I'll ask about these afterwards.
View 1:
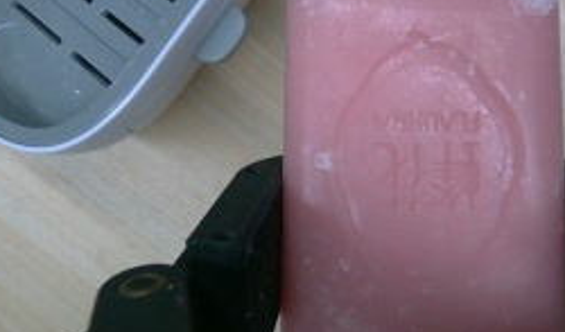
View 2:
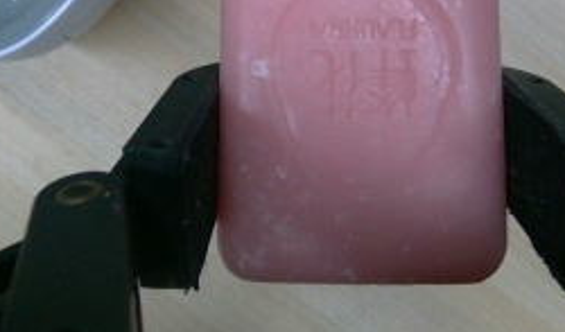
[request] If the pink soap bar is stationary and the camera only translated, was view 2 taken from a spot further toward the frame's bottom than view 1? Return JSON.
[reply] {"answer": "yes"}
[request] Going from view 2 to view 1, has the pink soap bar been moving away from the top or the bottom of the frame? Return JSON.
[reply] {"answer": "the top"}
